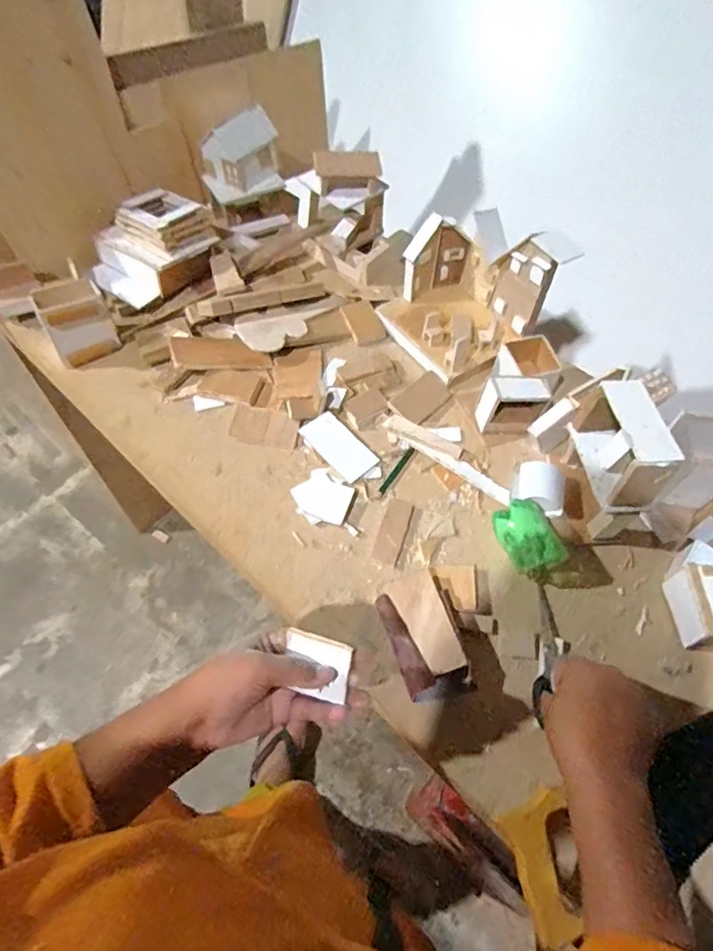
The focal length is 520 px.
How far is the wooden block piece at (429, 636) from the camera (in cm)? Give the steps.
Endpoints: (402, 578), (448, 698)
Real span ≈ 13.1 cm
Apparent span = √((448 − 402)² + (698 − 578)²) = 129 px
Depth = focal length × real span / apparent span = 520 × 13.1 / 129 = 52.8 cm
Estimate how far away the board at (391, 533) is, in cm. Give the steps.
Endpoints: (403, 501), (383, 565)
Real span ≈ 7.9 cm
Apparent span = √((403 − 383)² + (565 − 501)²) = 67 px
Depth = focal length × real span / apparent span = 520 × 7.9 / 67 = 61.3 cm
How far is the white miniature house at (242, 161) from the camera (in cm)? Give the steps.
Endpoints: (228, 119), (256, 198)
Real span ≈ 13.3 cm
Apparent span = √((256 − 228)² + (198 − 119)²) = 84 px
Depth = focal length × real span / apparent span = 520 × 13.3 / 84 = 82.3 cm
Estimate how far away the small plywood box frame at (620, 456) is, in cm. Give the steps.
Endpoints: (585, 393), (648, 506)
Real span ≈ 13.5 cm
Apparent span = √((648 − 585)² + (506 − 393)²) = 129 px
Depth = focal length × real span / apparent span = 520 × 13.5 / 129 = 54.4 cm
